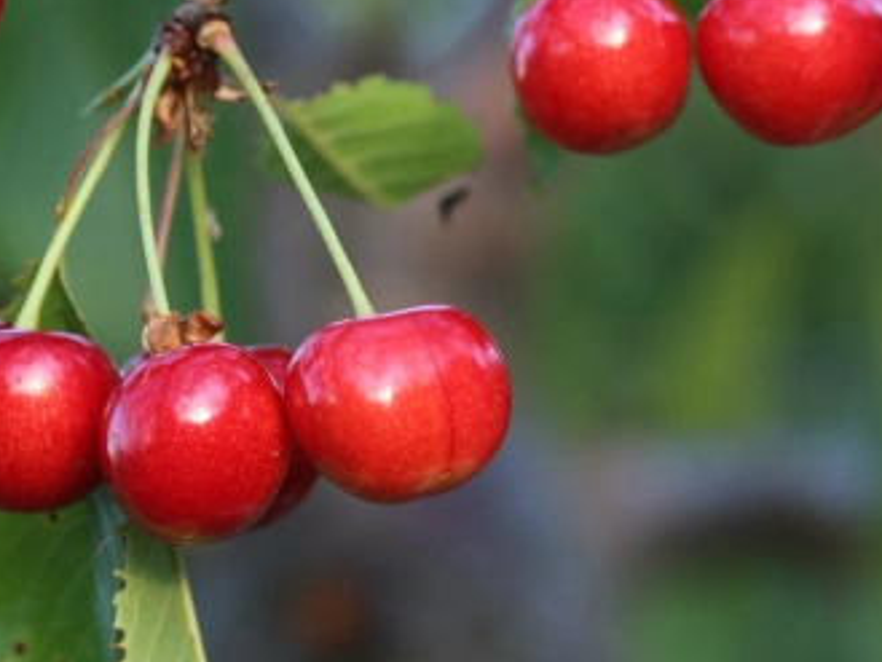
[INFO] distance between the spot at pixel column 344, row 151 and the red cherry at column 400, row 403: 3 inches
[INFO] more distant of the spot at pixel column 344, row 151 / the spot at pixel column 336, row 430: the spot at pixel column 344, row 151
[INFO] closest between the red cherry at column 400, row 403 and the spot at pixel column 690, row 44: the red cherry at column 400, row 403
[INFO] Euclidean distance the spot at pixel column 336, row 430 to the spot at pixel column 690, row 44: 3 inches
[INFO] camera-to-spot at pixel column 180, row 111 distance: 11 inches
